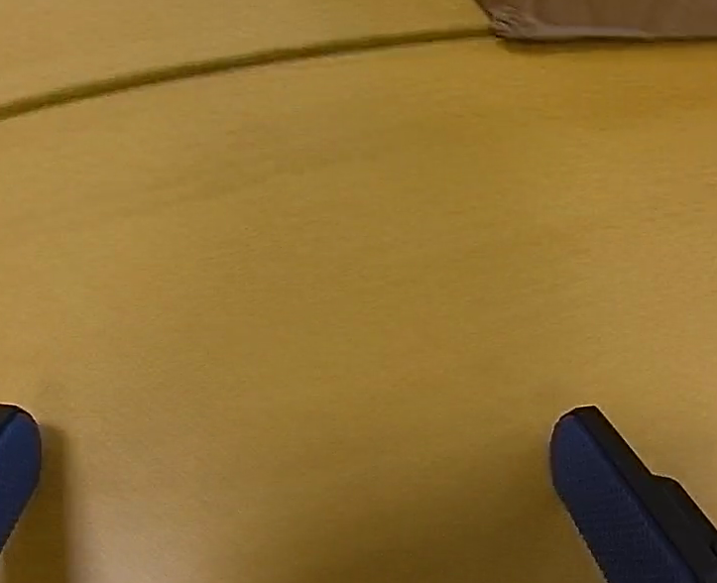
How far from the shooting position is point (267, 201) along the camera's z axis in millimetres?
141

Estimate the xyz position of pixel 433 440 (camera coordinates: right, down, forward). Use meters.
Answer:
(0.015, 0.029, 0.115)

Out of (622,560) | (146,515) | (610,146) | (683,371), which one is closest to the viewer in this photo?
(622,560)

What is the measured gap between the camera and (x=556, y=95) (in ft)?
0.56

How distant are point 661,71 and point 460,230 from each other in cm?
11.1

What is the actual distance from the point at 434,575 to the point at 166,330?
0.237 feet

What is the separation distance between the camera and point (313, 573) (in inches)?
3.96

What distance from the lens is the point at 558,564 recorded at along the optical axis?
0.10 metres

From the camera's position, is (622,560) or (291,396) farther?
(291,396)

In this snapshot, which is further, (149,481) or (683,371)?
(683,371)

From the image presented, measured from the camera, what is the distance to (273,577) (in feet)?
0.33

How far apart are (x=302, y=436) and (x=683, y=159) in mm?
136

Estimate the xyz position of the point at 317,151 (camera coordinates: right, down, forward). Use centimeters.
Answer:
(-1.0, -3.5, 15.1)

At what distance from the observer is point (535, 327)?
5.10 inches

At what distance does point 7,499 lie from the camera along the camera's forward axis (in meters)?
0.09

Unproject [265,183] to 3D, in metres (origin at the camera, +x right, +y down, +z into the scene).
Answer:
(-0.022, -0.026, 0.144)

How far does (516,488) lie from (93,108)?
14.4 centimetres

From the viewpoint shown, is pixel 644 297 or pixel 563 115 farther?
pixel 563 115

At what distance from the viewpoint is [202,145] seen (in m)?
0.15

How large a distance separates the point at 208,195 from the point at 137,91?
46mm

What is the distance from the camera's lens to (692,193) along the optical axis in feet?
0.51

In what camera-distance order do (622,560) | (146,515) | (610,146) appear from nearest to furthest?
(622,560), (146,515), (610,146)

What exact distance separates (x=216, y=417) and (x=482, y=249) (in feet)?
0.23
